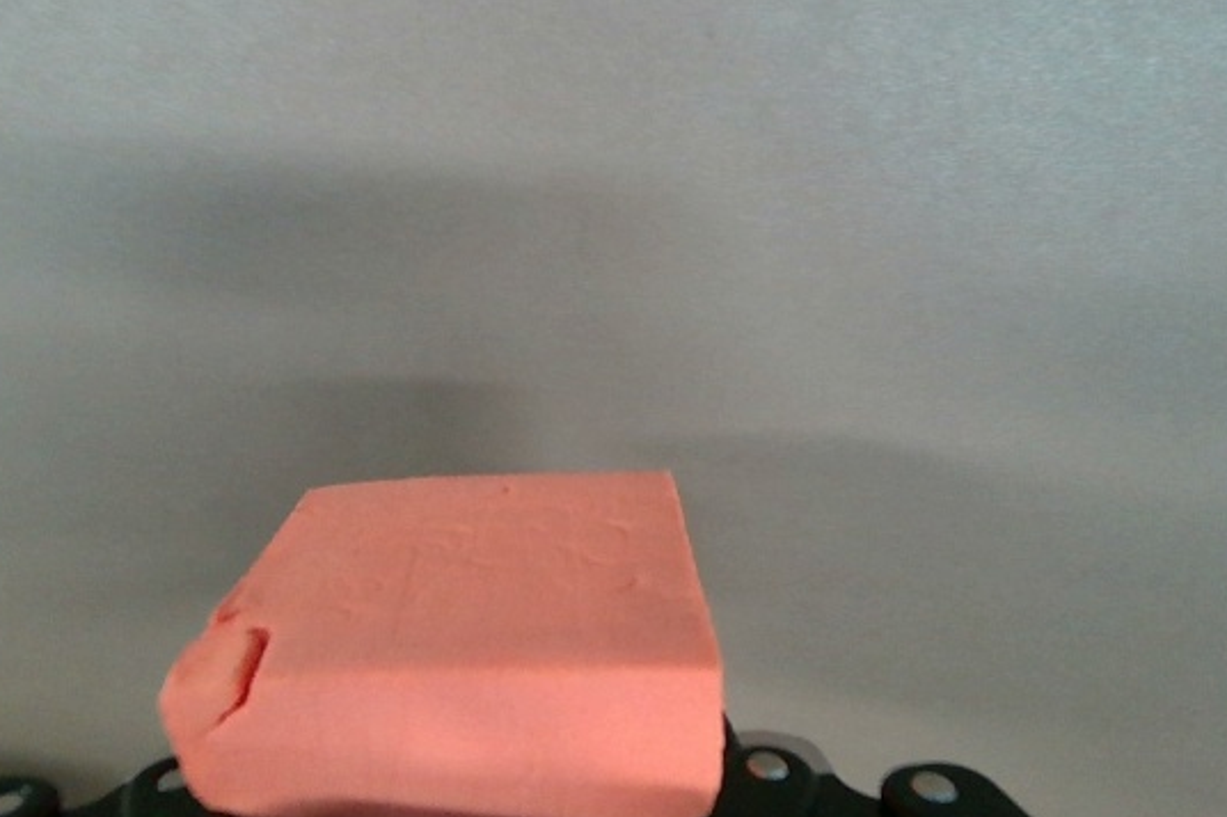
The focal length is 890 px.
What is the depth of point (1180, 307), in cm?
21.4
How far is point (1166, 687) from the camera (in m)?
0.237
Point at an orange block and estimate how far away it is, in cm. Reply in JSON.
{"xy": [452, 689], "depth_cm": 9.5}
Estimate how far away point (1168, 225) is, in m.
0.210
